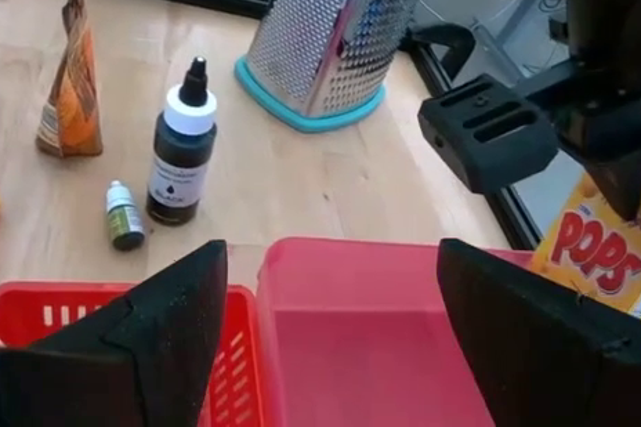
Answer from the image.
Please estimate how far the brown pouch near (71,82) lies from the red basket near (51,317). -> Approximately 13.8 centimeters
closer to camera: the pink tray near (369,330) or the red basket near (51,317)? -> The red basket
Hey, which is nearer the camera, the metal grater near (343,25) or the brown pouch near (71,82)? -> The brown pouch
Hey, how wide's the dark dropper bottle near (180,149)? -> Approximately 3.4 centimeters
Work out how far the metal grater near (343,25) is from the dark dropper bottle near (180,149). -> Approximately 18.0 centimeters
